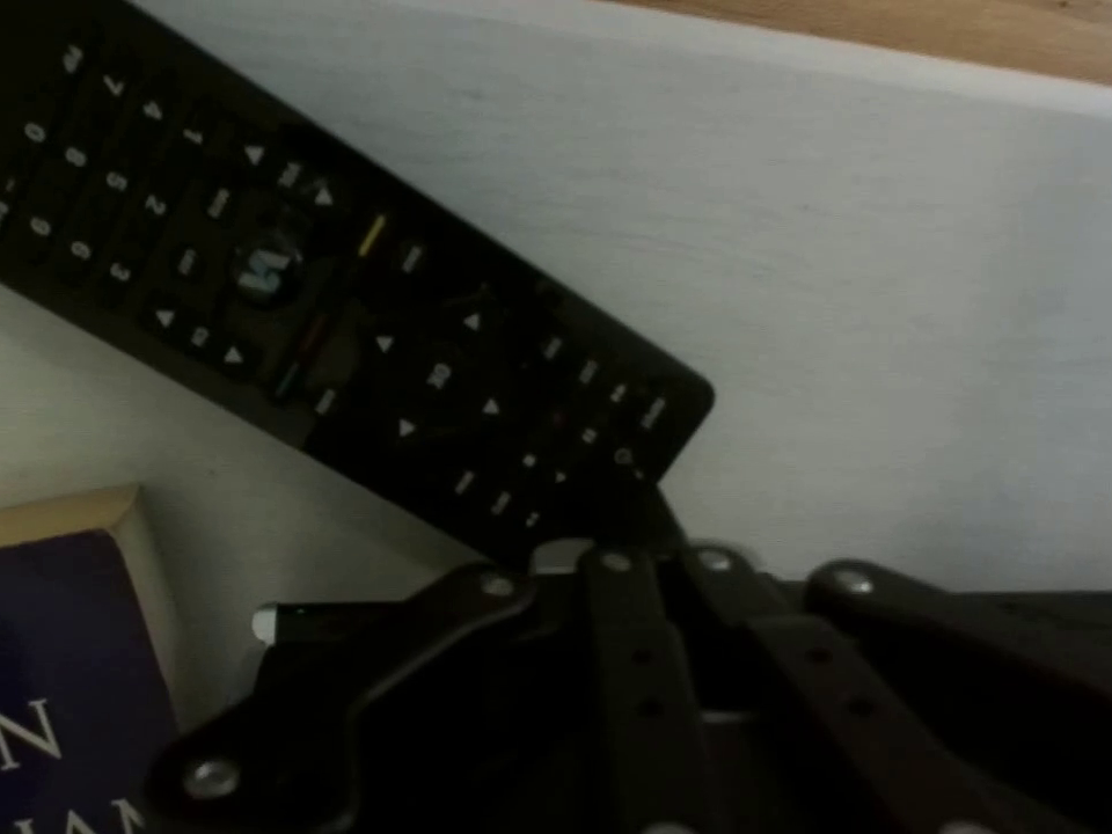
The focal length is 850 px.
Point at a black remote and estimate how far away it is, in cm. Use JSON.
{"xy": [58, 143], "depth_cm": 14.7}
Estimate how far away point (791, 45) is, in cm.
17.9
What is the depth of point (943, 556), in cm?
21.3
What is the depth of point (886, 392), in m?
0.200
